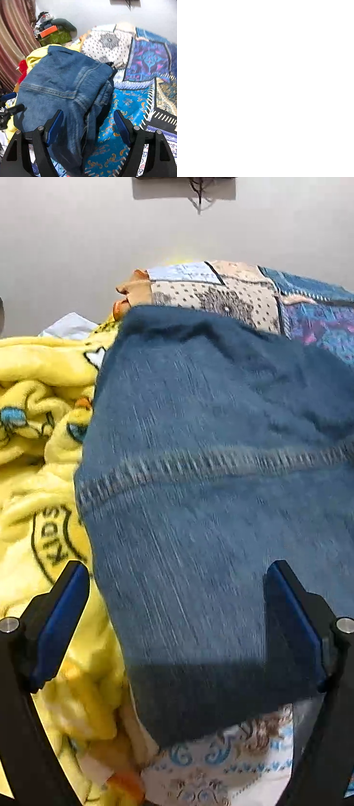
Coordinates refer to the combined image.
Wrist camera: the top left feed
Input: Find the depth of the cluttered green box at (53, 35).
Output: Approximately 104.8 cm
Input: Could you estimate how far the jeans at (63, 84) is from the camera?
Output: Approximately 15.1 cm
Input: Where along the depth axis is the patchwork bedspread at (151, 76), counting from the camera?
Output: Approximately 19.5 cm
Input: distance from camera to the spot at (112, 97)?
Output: Approximately 20.0 cm
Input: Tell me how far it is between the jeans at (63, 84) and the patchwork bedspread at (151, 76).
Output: Approximately 24.0 cm
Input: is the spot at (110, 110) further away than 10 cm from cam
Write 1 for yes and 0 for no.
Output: 1
